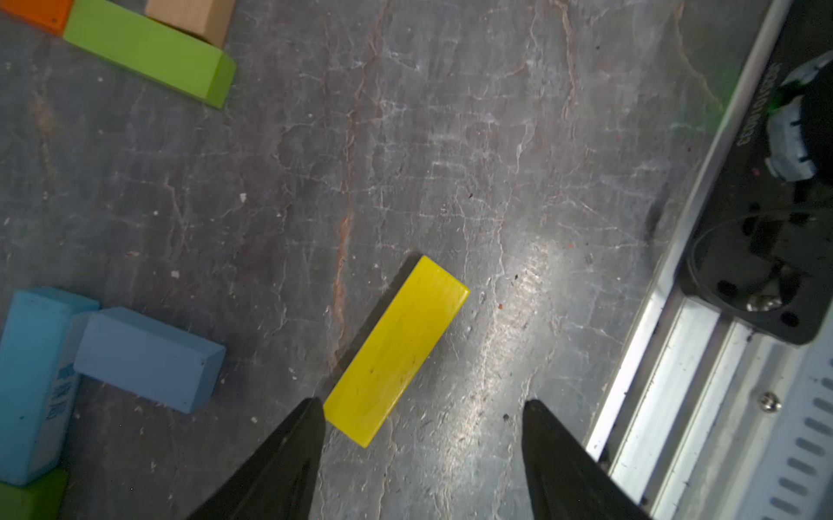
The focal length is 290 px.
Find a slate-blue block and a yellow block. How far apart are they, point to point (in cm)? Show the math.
Slate-blue block: at (148, 357), depth ≈ 13.9 cm
Yellow block: at (396, 351), depth ≈ 14.0 cm
Difference across the image ≈ 11.9 cm
Depth difference = 14.0 - 13.9 = 0.1 cm
Straight-line distance = sqrt(difference across the image^2 + depth difference^2) = sqrt(11.9^2 + 0.1^2) = 11.9 cm
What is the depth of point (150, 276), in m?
0.153
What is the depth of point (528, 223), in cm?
15.4
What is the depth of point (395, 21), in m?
0.154
